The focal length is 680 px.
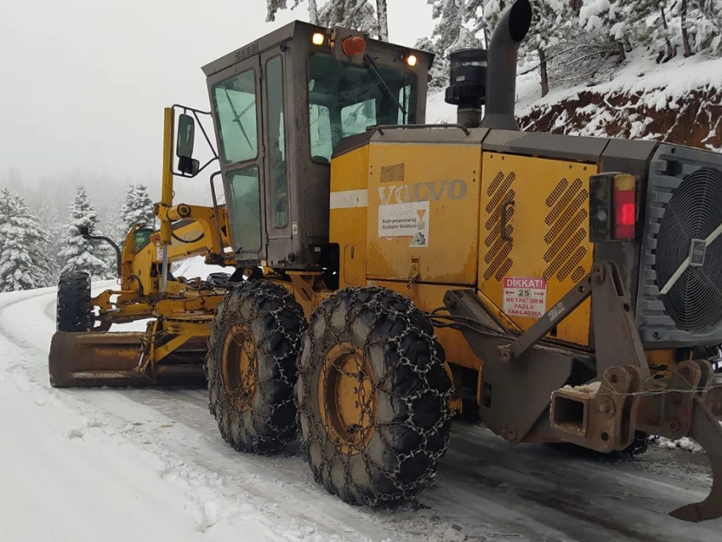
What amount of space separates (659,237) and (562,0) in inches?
523

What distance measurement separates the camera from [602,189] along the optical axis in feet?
9.93

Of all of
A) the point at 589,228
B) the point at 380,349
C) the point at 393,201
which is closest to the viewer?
the point at 589,228

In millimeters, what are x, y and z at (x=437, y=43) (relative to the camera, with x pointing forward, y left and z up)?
(25092, -2806, 8346)

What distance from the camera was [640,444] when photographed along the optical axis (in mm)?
4825

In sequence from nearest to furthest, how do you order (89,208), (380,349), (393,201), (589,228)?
(589,228) → (380,349) → (393,201) → (89,208)

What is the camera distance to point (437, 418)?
141 inches

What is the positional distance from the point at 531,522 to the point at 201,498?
6.14 ft

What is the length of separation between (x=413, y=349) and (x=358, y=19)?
18.0 m

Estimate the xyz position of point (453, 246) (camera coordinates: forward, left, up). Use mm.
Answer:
(4127, -561, 147)

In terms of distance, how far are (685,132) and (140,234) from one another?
29.3 ft

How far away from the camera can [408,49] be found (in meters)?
5.66

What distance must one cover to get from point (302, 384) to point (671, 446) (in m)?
2.98

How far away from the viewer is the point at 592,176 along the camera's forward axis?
308cm

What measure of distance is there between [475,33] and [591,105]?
1048 cm

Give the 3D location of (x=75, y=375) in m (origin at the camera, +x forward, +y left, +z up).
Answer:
(7.13, 2.93, -1.07)

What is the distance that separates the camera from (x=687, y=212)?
344 cm

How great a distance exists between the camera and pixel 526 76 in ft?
65.9

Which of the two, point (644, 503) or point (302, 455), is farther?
point (302, 455)

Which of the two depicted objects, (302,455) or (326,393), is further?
(302,455)

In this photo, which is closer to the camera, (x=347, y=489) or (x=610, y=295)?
(x=610, y=295)

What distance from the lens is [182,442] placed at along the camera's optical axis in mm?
5323

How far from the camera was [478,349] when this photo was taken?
12.6ft
